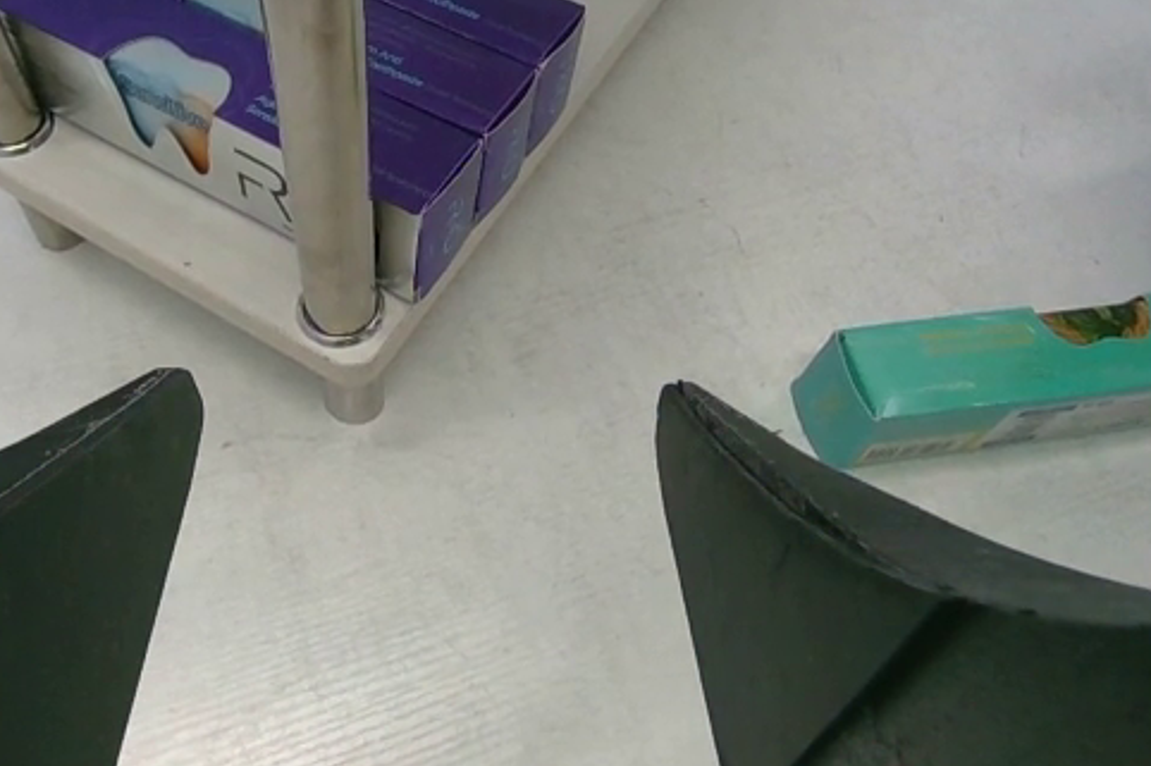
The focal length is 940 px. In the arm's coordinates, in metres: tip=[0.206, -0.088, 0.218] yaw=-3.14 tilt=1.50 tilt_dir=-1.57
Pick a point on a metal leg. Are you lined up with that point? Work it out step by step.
Metal leg: pixel (357, 406)
Spot straight below the gripper: (415, 690)
Gap right in the picture ~ -0.027 m
Gap up in the picture ~ 0.098 m
Picture right, in the arm's axes = (cos(yaw), sin(yaw)) = (cos(-3.14), sin(-3.14)) = (-1.000, -0.002)
Picture up, in the arm's axes = (-sin(yaw), cos(yaw)) = (0.002, -1.000)
Move = gap right * picture right + gap up * picture up = -0.027 * (-1.000, -0.002) + 0.098 * (0.002, -1.000) = (0.027, -0.098) m
Target = tip + move = (0.206, -0.088) + (0.027, -0.098) = (0.233, -0.186) m
Length of the move = sqrt(0.027**2 + (-0.098)**2) = 0.102 m
Lined up (within 0.02 m)? 0.102 >= 0.02, so no
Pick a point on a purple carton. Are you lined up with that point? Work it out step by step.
Purple carton: pixel (165, 79)
Spot straight below the gripper: (415, 690)
Gap right in the picture ~ -0.093 m
Gap up in the picture ~ 0.169 m
Picture right, in the arm's axes = (cos(yaw), sin(yaw)) = (cos(-3.14), sin(-3.14)) = (-1.000, -0.002)
Picture up, in the arm's axes = (-sin(yaw), cos(yaw)) = (0.002, -1.000)
Move = gap right * picture right + gap up * picture up = -0.093 * (-1.000, -0.002) + 0.169 * (0.002, -1.000) = (0.093, -0.169) m
Target = tip + move = (0.206, -0.088) + (0.093, -0.169) = (0.299, -0.257) m
Length of the move = sqrt(0.093**2 + (-0.169)**2) = 0.193 m
Lined up (within 0.02 m)? 0.193 >= 0.02, so no
